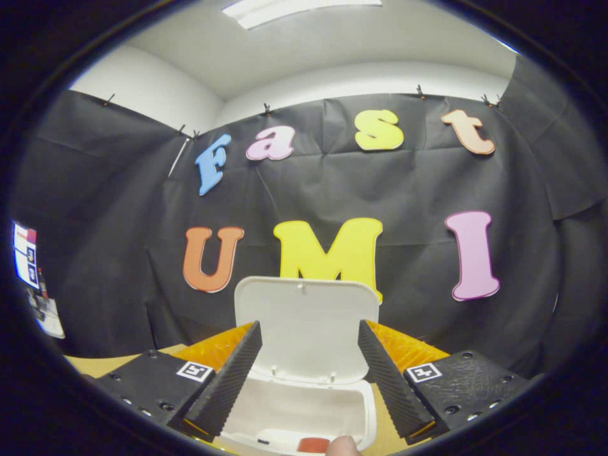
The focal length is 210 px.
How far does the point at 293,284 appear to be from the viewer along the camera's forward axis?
0.766 feet

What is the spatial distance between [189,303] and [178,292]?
0.276 ft

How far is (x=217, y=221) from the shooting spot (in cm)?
78.2

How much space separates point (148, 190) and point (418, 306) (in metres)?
1.371

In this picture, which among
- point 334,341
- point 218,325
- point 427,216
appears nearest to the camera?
point 334,341

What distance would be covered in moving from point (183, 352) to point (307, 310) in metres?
0.169

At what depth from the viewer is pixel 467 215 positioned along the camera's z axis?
452mm

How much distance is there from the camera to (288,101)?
4.082 ft

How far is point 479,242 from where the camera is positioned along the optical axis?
0.414 metres

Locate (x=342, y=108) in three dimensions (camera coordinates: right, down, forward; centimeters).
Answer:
(16.1, -60.2, 73.5)

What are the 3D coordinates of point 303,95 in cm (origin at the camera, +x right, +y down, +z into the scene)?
(-1.8, -113.3, 121.4)

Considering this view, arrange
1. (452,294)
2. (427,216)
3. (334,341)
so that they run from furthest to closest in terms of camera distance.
(427,216), (452,294), (334,341)

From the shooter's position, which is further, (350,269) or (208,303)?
(208,303)

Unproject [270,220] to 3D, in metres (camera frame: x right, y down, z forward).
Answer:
(-0.116, -0.032, 0.693)

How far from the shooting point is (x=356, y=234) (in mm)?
587

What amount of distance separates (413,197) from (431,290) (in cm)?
32.1

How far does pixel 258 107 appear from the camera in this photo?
1.365 metres

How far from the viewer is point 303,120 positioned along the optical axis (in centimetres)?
79.8

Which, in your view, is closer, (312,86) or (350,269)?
(350,269)

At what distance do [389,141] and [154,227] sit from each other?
1.191 meters

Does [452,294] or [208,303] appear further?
[208,303]

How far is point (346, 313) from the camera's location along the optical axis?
21.9 cm

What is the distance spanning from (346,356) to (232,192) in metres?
0.780
